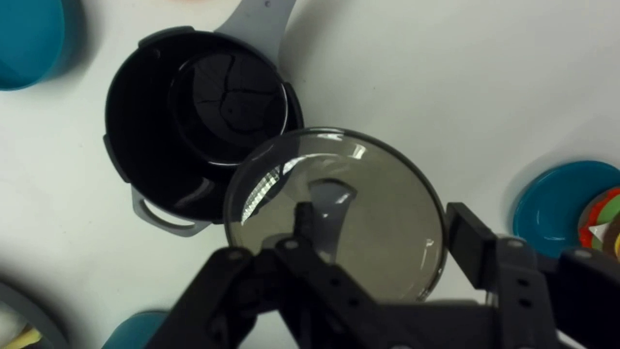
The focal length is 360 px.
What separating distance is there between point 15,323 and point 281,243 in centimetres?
37.7

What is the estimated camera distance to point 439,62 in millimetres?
270

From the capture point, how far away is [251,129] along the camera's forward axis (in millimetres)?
289

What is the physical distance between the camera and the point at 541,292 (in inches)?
3.61

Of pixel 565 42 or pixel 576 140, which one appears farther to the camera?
pixel 576 140

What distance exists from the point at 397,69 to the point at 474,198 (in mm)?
133

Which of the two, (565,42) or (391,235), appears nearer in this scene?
(391,235)

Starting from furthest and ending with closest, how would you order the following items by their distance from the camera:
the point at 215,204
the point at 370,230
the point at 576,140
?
the point at 576,140
the point at 215,204
the point at 370,230

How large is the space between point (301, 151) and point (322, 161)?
11 millimetres

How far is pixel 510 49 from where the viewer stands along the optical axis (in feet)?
0.87

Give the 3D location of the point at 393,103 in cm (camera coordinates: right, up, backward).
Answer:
(6.5, 5.8, -28.3)

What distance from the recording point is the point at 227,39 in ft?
0.59

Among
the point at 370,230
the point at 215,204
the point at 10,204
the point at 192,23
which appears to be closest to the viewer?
the point at 370,230

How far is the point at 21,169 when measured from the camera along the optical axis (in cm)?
31.7

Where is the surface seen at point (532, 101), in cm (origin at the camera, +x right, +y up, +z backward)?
(17.3, 5.9, -27.9)

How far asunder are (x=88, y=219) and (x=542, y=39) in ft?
1.35

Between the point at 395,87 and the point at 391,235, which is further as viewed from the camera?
the point at 395,87

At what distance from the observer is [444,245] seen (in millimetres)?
169

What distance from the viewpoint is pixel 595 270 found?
0.11m

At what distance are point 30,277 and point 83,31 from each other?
0.858ft

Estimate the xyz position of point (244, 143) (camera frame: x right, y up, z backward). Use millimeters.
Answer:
(-56, 27, -295)

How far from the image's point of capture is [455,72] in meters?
0.27

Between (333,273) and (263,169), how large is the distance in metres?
0.07
